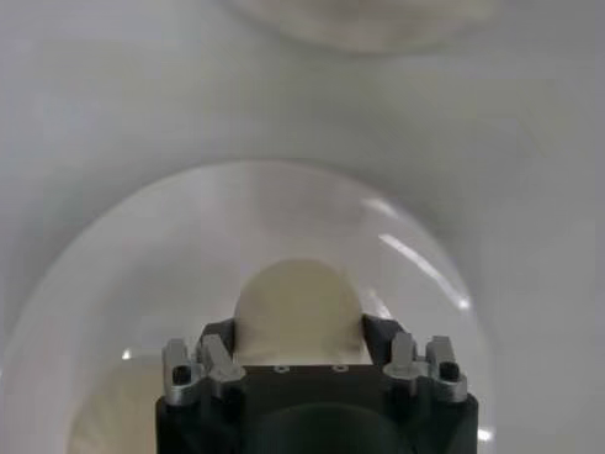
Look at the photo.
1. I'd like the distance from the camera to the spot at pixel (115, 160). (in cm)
26.3 centimeters
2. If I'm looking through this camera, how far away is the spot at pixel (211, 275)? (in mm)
263 millimeters
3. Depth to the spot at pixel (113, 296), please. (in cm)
24.6 centimeters
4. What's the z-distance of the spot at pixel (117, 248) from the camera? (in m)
0.242 meters
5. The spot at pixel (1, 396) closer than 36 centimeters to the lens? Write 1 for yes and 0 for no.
1
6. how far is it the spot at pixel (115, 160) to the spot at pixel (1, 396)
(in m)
0.155 meters
